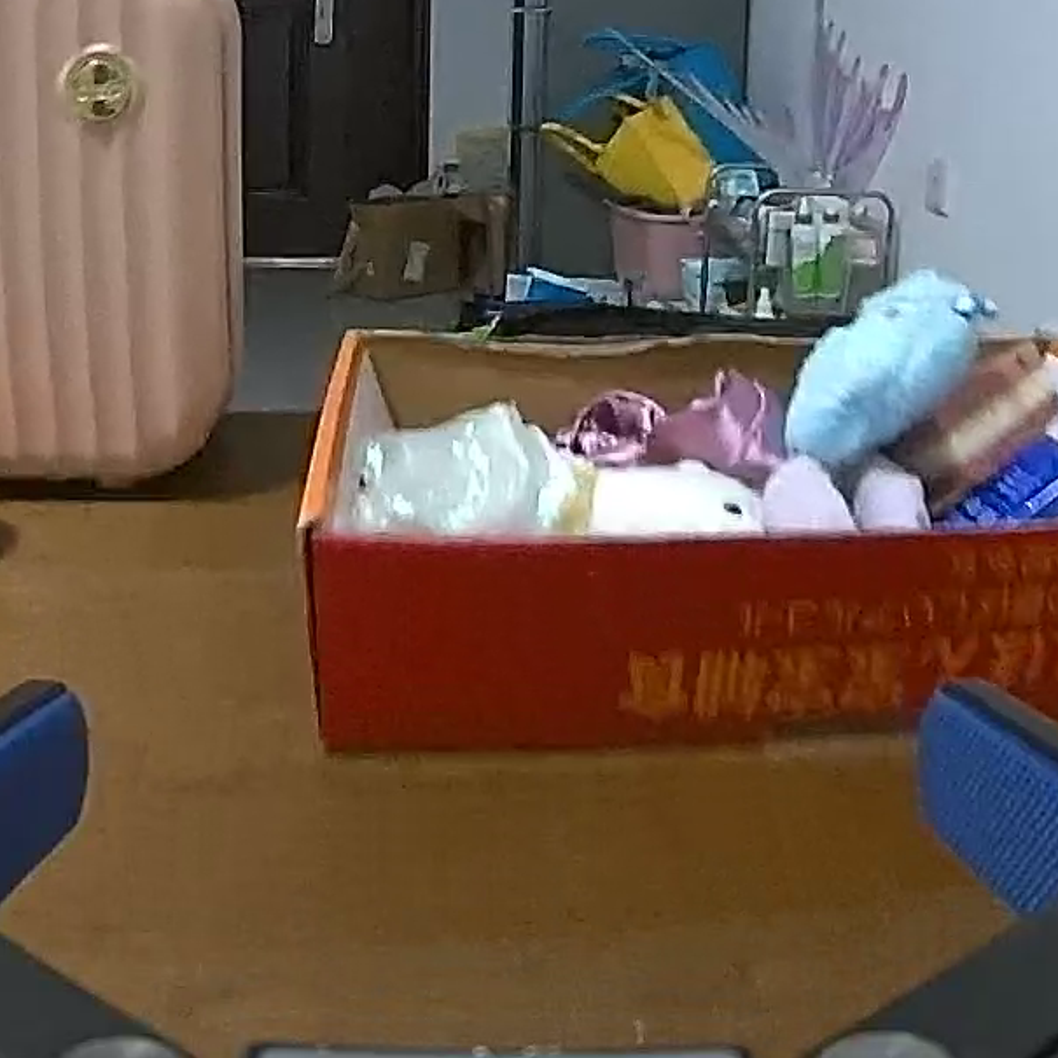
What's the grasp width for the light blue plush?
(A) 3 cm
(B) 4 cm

(B) 4 cm

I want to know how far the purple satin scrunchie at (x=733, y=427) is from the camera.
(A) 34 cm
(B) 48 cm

(B) 48 cm

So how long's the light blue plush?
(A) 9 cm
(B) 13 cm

(A) 9 cm

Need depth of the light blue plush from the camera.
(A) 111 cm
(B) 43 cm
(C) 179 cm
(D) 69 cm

(B) 43 cm

